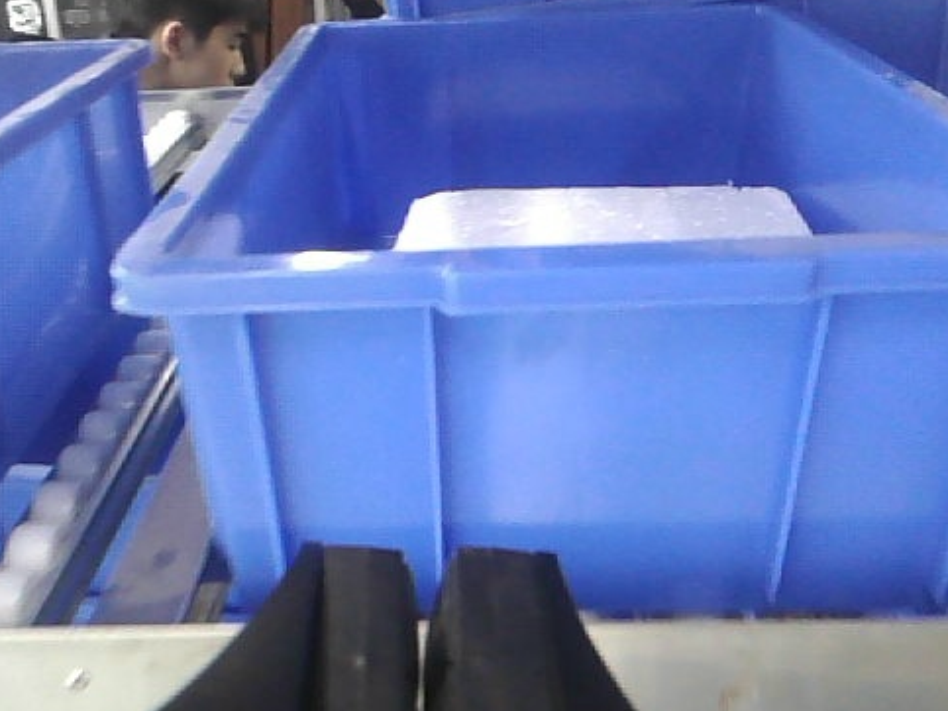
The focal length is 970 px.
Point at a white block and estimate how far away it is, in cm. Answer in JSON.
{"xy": [599, 217], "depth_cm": 60.0}
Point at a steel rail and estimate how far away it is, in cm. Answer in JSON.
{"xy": [815, 692], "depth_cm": 39.5}
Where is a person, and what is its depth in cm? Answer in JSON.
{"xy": [197, 16], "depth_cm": 155.4}
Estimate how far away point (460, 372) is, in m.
0.37
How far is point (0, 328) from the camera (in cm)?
52.8
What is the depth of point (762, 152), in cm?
68.8
